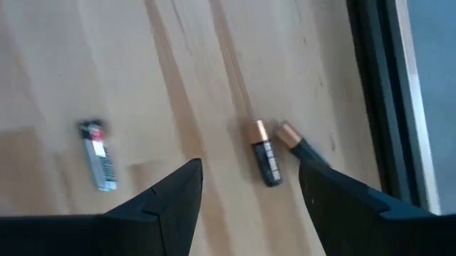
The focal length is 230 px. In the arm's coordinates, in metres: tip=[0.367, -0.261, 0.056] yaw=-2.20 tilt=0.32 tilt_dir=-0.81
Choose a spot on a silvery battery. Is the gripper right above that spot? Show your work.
Silvery battery: at (90, 127)
Going straight down, the gripper lands at: (240, 149)
Gap right in the image ~ -0.103 m
Gap up in the image ~ 0.015 m
Image right, in the arm's axes = (cos(yaw), sin(yaw)) = (cos(-2.20), sin(-2.20)) = (-0.589, -0.808)
Image up, in the arm's axes = (-sin(yaw), cos(yaw)) = (0.808, -0.589)
Move = gap right * image right + gap up * image up = -0.103 * (-0.589, -0.808) + 0.015 * (0.808, -0.589) = (0.073, 0.074) m
New position = tip + move = (0.367, -0.261) + (0.073, 0.074) = (0.440, -0.187) m
Distance to move = sqrt(0.073**2 + 0.074**2) = 0.104 m
Lined up (within 0.02 m)? 0.104 >= 0.02, so no
